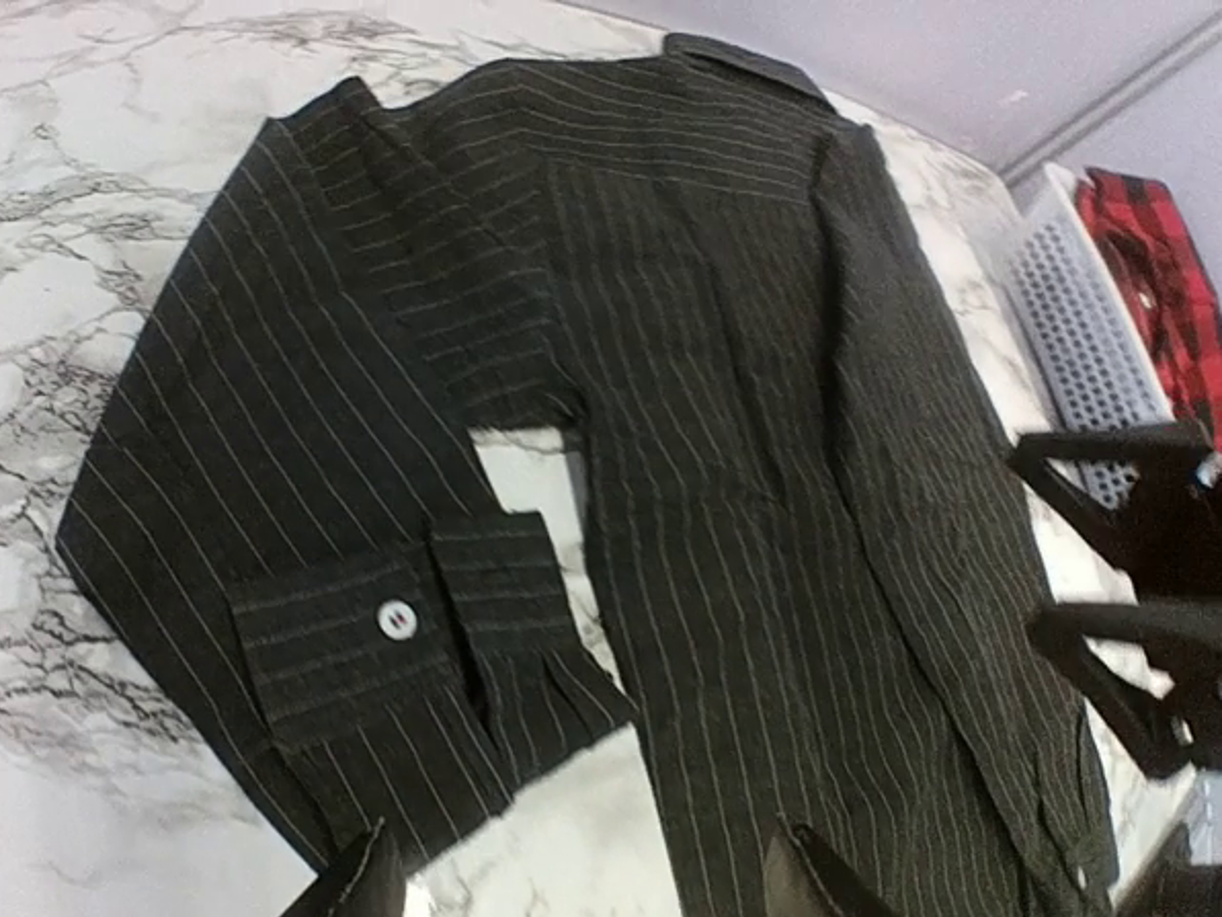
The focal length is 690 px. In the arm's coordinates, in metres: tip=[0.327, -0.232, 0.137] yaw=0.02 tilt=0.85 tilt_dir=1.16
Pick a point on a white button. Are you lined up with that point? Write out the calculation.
White button: at (398, 620)
Where the gripper would land if it went straight down: (420, 796)
Offset right in the image ≈ -0.008 m
Offset up in the image ≈ 0.055 m
Image right, in the arm's axes = (cos(yaw), sin(yaw)) = (cos(0.02), sin(0.02)) = (1.000, 0.020)
Image up, in the arm's axes = (-sin(yaw), cos(yaw)) = (-0.020, 1.000)
Move = offset right × image right + offset up × image up = -0.008 × (1.000, 0.020) + 0.055 × (-0.020, 1.000) = (-0.009, 0.055) m
Goal = tip + move = (0.327, -0.232) + (-0.009, 0.055) = (0.318, -0.177) m
Distance to move = √((-0.009)² + 0.055²) = 0.056 m
Lined up (within 0.02 m)? 0.056 ≥ 0.02, so no
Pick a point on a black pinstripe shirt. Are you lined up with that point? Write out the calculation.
Black pinstripe shirt: at (655, 257)
Where the gripper would land if it went straight down: (420, 796)
Offset right in the image ≈ 0.100 m
Offset up in the image ≈ 0.232 m
Image right, in the arm's axes = (cos(yaw), sin(yaw)) = (cos(0.02), sin(0.02)) = (1.000, 0.020)
Image up, in the arm's axes = (-sin(yaw), cos(yaw)) = (-0.020, 1.000)
Move = offset right × image right + offset up × image up = 0.100 × (1.000, 0.020) + 0.232 × (-0.020, 1.000) = (0.095, 0.234) m
Goal = tip + move = (0.327, -0.232) + (0.095, 0.234) = (0.422, 0.002) m
Distance to move = √(0.095² + 0.234²) = 0.253 m
Lined up (within 0.02 m)? 0.253 ≥ 0.02, so no
